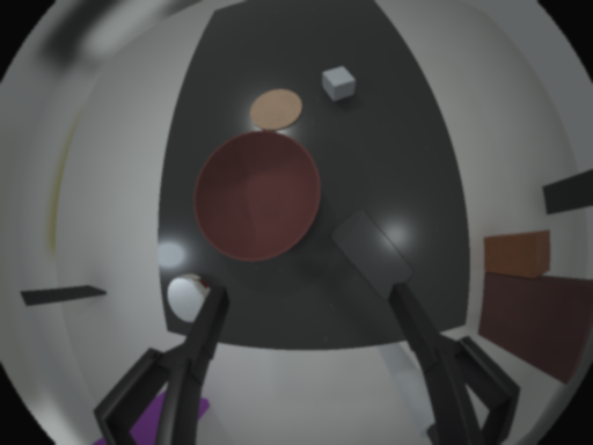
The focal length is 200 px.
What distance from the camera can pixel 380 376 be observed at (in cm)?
104.9

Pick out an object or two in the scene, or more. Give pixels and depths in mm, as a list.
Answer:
- bowl (256, 195): 327 mm
- block (338, 84): 288 mm
- can (187, 296): 294 mm
- coaster (276, 109): 341 mm

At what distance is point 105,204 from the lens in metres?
1.524

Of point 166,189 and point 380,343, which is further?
point 166,189

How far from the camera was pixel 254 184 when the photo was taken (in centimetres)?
33.0

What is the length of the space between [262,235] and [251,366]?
135.0 cm

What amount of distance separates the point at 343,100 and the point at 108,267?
2.441 m

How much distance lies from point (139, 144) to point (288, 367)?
2385mm

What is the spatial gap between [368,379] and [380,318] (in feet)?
4.169

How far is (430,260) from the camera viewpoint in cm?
28.3

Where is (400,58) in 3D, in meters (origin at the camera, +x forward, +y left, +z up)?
(0.326, -0.246, 0.389)

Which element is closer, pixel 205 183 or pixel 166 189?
pixel 205 183

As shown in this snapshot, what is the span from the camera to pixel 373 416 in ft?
3.277

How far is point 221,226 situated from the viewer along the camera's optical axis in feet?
1.000

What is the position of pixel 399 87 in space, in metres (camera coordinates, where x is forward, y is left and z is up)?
(0.319, -0.213, 0.280)

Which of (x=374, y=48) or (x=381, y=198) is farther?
(x=374, y=48)

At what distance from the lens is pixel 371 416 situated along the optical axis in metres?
1.002

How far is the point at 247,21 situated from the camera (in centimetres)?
40.3
